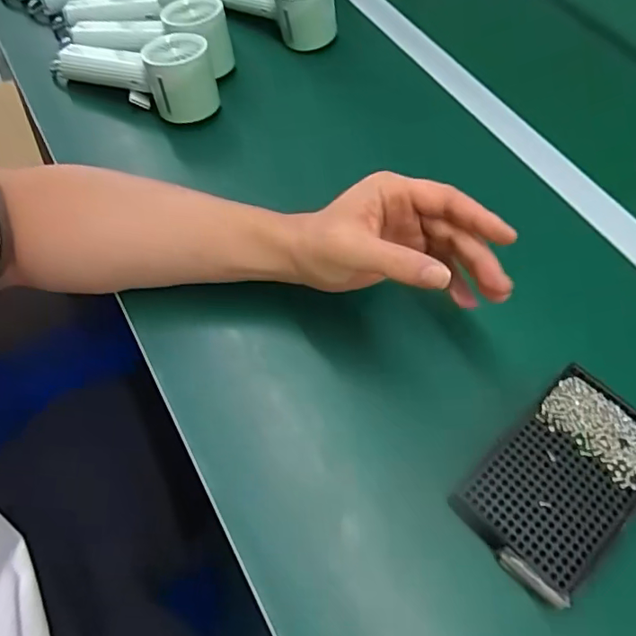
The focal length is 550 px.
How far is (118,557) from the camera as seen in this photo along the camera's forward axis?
519 millimetres

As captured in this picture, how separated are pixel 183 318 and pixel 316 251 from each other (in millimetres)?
155

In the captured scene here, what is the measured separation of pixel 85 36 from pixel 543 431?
1.953 ft

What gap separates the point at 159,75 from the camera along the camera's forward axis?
51.1cm

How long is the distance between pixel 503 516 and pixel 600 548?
60 mm

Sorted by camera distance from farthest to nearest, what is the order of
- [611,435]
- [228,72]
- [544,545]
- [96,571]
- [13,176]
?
[228,72], [96,571], [13,176], [611,435], [544,545]

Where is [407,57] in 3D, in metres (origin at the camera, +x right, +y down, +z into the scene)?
(0.103, -0.300, 0.626)

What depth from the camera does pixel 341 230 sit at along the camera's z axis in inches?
13.77

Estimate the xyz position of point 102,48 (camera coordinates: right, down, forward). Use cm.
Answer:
(-22.5, -28.3, 57.2)

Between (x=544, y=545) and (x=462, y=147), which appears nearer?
(x=544, y=545)

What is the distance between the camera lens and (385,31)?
0.658 meters

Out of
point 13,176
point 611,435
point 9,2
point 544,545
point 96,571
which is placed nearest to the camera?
point 544,545

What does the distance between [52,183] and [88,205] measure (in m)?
0.034

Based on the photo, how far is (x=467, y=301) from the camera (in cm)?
39.4

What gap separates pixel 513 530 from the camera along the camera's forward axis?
0.343 meters

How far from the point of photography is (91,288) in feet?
1.429

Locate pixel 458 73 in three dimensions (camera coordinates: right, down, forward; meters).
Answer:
(0.159, -0.276, 0.616)

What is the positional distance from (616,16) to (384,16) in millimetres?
498

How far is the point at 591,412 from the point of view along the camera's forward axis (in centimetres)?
38.2

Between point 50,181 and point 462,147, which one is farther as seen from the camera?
point 462,147

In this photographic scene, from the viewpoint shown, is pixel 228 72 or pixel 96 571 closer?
pixel 96 571

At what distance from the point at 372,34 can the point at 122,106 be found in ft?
0.994

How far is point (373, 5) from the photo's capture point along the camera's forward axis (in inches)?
26.99
